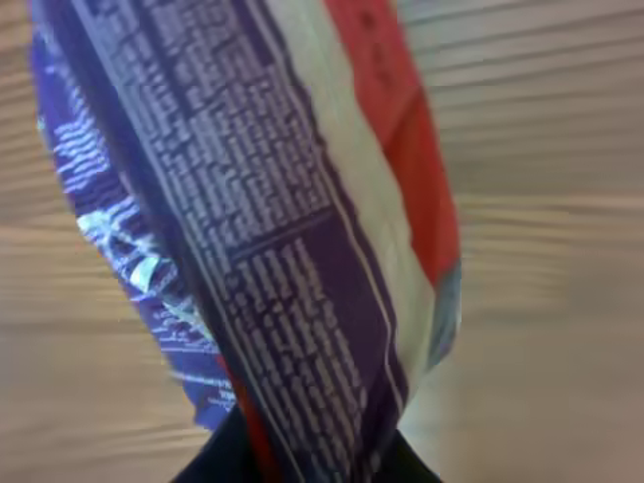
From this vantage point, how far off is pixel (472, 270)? Approx. 24 cm
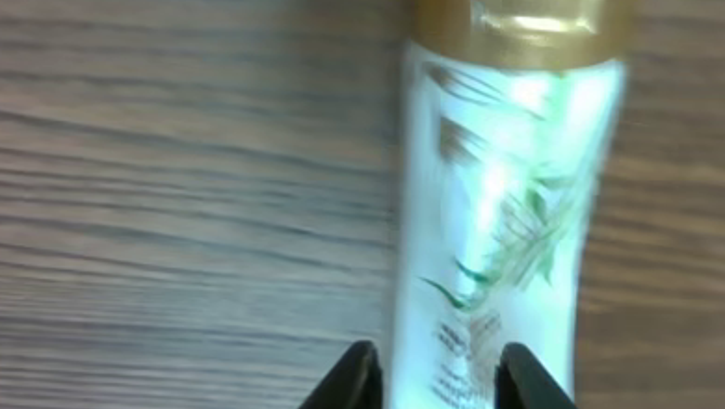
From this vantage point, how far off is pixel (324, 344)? Approx. 20 cm
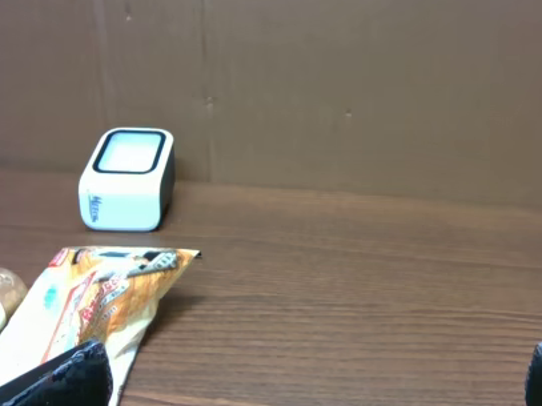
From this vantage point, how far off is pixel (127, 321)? Approx. 33 cm
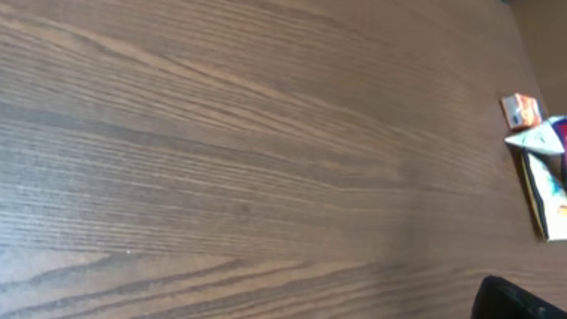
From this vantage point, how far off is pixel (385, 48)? Approx. 63 cm
